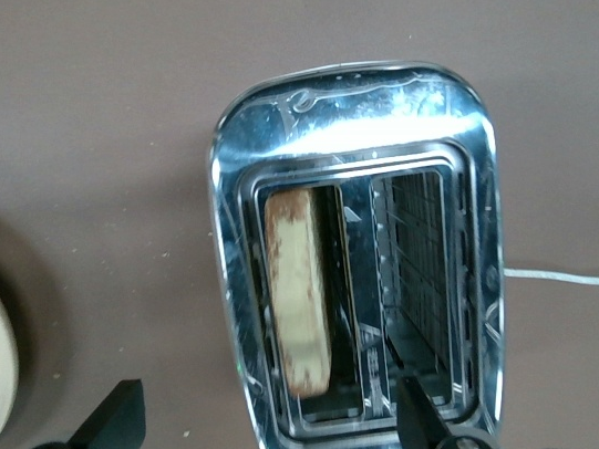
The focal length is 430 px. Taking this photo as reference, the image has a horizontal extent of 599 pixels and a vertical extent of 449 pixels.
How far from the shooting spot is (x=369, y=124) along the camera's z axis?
0.211 meters

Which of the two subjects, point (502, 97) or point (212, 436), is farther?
point (212, 436)

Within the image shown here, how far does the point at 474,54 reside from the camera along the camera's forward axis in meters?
0.378

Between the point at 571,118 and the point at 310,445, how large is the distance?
36.1 cm

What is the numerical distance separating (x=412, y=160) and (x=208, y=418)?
0.357 metres

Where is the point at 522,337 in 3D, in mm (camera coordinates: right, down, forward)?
(226, 115, 431)

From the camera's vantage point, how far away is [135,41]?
0.368m

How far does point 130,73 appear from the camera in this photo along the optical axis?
37.3 centimetres

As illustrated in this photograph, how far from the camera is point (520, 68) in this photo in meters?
0.381

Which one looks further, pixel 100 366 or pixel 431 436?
pixel 100 366

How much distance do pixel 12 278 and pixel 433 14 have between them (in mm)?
456

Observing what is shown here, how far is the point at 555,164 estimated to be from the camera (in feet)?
1.305

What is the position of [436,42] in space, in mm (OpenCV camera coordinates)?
(120, -159, 375)

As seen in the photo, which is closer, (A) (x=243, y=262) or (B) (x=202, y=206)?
(A) (x=243, y=262)

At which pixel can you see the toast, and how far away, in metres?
(299, 290), 0.230 metres

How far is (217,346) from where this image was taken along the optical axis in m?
0.425

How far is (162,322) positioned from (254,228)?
24.7cm

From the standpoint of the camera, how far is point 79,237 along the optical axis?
0.399 meters
